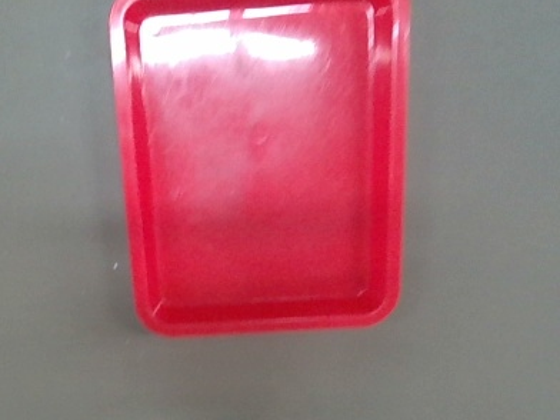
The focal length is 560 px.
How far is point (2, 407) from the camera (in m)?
0.619
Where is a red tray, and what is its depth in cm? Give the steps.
Position in the image: (130, 173)
Endpoints: (121, 162), (407, 143)
Size in the image = √((407 - 121)² + (162 - 143)²) = 287 px
Actual size ≈ 26.4 cm
Distance from the camera = focal length · actual size / size in the image = 560 · 26.4 / 287 = 51.5 cm
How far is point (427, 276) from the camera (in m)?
0.573
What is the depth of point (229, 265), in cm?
57.0
